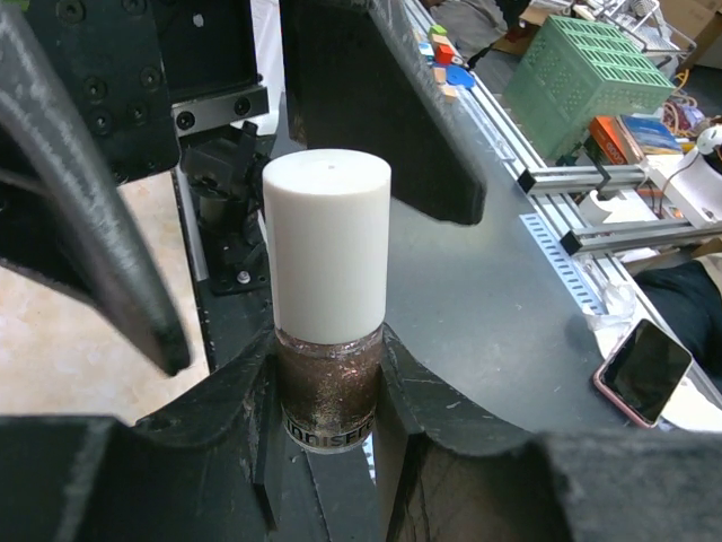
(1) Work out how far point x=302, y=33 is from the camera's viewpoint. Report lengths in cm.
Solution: I'd say 13.2 centimeters.
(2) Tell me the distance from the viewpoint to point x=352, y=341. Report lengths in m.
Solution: 0.100 meters from the camera.
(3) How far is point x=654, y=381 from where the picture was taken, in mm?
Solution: 602 millimeters.
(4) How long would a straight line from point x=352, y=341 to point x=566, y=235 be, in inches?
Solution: Best guess: 27.0 inches.
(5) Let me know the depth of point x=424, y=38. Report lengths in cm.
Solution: 96.7 centimeters.
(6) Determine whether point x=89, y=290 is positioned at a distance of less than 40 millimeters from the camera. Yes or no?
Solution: no
